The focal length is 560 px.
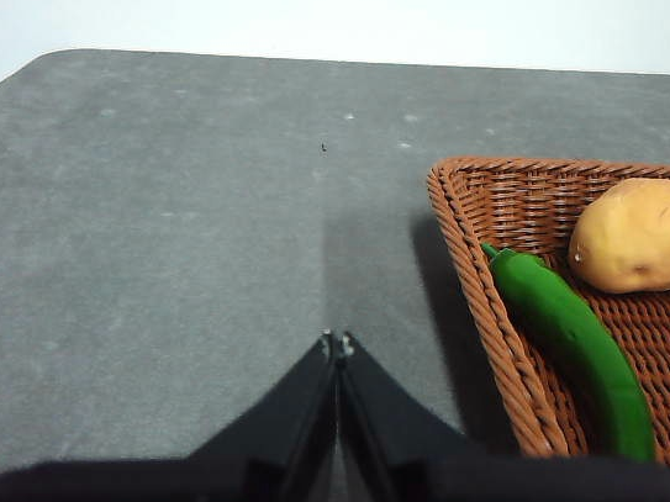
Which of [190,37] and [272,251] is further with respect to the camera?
[190,37]

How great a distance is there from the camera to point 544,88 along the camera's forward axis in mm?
680

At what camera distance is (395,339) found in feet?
1.000

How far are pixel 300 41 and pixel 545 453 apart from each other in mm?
634

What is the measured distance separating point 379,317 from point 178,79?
1.427 feet

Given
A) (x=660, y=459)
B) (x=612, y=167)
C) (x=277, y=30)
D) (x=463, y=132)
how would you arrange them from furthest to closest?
(x=277, y=30) → (x=463, y=132) → (x=612, y=167) → (x=660, y=459)

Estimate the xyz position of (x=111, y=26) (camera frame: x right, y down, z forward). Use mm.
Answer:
(-274, -276, 686)

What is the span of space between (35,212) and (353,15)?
1.536ft

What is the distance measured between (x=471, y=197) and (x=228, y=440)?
293 mm

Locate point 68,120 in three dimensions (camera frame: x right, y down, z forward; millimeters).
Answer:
(-245, -121, 517)

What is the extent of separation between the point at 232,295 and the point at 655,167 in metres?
0.279

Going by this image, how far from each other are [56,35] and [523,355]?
698mm

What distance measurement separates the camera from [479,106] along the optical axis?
2.024 ft

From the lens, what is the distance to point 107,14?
67.9 cm

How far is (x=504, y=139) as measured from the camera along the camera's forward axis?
54.1cm

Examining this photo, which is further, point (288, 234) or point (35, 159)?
point (35, 159)

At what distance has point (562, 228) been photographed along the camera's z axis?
36.4 centimetres

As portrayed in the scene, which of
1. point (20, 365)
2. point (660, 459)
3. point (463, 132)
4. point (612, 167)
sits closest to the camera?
point (660, 459)

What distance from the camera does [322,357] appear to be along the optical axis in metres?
0.116

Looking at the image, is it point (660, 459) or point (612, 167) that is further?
point (612, 167)

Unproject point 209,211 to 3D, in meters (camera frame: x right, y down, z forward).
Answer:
(-0.090, -0.028, 0.402)

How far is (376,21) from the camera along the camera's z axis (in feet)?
2.298

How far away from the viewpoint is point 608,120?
0.603 metres
